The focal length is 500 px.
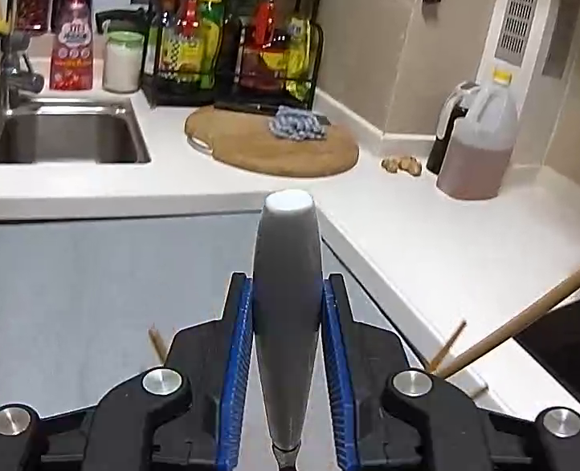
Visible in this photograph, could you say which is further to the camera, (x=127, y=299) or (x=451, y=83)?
(x=451, y=83)

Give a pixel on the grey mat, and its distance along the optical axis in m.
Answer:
(96,285), 0.582 m

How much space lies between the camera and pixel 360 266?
673 mm

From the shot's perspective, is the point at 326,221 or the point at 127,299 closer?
the point at 127,299

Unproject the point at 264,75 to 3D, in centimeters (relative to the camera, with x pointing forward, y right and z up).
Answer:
(111.7, -6.0, 37.7)

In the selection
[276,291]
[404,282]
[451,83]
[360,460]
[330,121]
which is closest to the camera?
[360,460]

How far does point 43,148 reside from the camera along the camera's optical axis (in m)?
0.939

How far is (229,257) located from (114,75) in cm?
64.7

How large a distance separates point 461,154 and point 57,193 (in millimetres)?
693

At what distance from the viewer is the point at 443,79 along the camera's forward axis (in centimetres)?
94.1

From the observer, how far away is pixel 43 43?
1.000 meters

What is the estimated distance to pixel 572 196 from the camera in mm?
930

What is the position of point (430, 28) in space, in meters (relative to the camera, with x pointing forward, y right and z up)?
(0.867, 0.275, 0.395)

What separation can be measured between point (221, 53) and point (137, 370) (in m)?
0.846

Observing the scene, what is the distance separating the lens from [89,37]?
3.276 ft

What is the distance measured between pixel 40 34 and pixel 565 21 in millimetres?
1180

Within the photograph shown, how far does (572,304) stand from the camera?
623mm

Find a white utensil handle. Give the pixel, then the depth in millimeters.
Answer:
(287, 285), 112 millimeters

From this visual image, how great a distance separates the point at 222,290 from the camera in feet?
2.047
